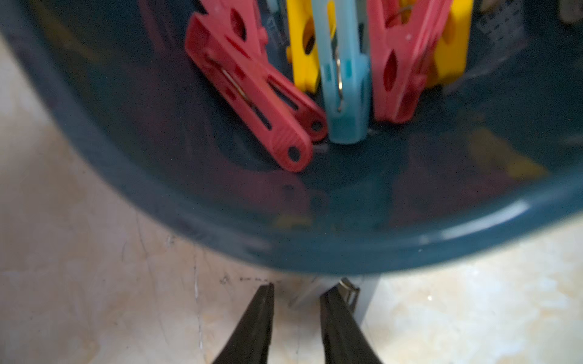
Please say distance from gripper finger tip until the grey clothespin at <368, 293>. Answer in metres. roughly 0.034m
